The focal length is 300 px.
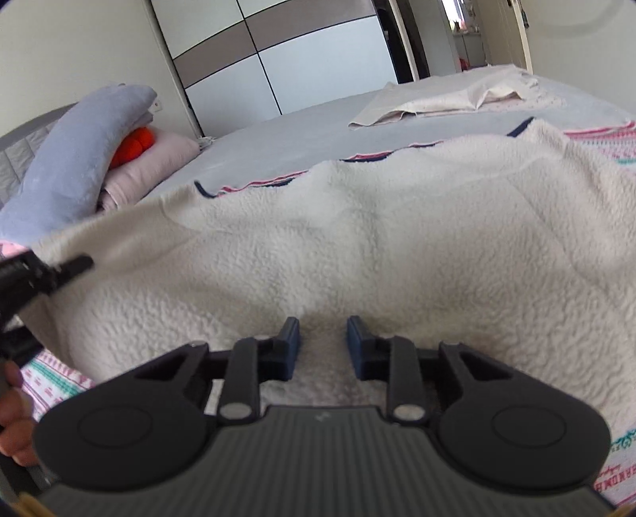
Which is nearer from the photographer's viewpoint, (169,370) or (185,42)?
(169,370)

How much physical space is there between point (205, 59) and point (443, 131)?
210.5 centimetres

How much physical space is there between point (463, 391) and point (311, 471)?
0.135 ft

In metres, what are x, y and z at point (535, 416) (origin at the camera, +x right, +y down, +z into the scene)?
(0.047, 0.035, 0.046)

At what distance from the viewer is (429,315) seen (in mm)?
124

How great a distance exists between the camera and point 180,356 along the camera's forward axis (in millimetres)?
81

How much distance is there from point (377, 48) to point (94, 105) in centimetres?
163.8

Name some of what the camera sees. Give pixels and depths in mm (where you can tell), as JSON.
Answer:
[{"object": "white cloth", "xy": [457, 100], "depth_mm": 549}, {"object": "grey sheet", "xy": [298, 135]}, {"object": "wardrobe", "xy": [278, 52], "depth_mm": 1651}, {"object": "pink pillow", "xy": [159, 159], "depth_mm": 991}, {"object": "grey-blue pillow", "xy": [72, 159]}]

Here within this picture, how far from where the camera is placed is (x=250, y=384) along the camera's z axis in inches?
2.67

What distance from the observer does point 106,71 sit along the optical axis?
48.10 inches

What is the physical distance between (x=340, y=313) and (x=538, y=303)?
0.093m

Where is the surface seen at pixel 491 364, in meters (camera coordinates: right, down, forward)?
(0.049, 0.031, 0.072)

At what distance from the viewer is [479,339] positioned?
0.101 metres

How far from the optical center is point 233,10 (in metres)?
1.466

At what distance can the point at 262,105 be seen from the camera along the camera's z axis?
193.3 cm

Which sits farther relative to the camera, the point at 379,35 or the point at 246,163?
the point at 379,35

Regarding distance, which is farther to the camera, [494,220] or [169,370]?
[494,220]

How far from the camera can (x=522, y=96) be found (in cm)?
50.7
